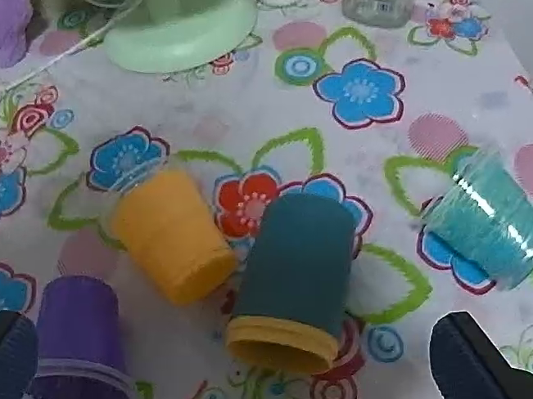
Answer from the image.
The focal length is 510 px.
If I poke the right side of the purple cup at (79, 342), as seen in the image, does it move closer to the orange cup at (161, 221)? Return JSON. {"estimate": "no"}
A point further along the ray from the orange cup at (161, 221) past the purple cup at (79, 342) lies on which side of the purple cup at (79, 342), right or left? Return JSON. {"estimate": "left"}
